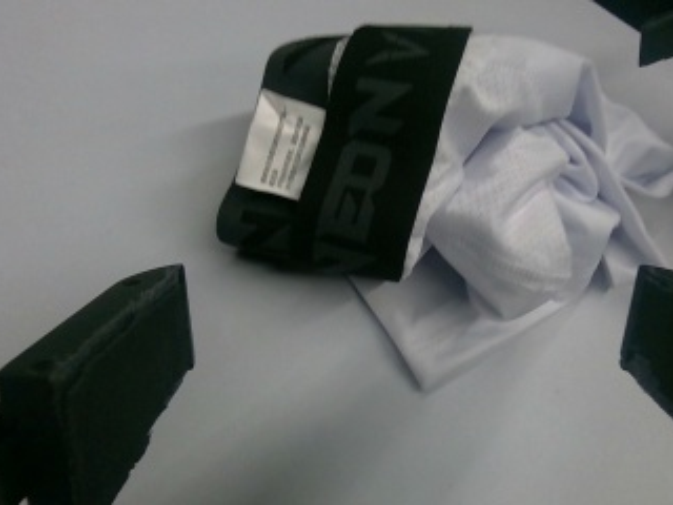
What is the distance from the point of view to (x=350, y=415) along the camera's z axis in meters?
0.14

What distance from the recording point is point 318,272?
17.0 cm

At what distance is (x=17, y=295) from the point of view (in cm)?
13.9

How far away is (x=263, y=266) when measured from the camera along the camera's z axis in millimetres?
166

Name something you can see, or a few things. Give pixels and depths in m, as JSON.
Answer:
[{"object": "white label", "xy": [280, 144], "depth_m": 0.145}, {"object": "cloth", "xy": [533, 200], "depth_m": 0.145}, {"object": "black elastic waistband", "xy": [377, 148], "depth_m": 0.137}]

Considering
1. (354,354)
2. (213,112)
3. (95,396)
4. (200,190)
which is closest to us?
(95,396)

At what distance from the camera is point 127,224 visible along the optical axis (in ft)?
0.53

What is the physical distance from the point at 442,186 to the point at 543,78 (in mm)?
55

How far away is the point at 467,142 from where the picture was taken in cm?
14.0

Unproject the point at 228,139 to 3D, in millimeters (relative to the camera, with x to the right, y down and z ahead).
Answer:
(-46, -48, 199)

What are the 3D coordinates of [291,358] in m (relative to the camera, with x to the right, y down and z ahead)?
(-0.014, 0.034, 0.148)

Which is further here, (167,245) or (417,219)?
(167,245)

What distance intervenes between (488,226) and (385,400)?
2.55 inches

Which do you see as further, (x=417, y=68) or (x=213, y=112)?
(x=213, y=112)

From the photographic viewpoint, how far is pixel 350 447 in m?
0.14

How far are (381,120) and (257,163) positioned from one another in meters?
0.04

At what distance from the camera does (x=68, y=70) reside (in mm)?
200
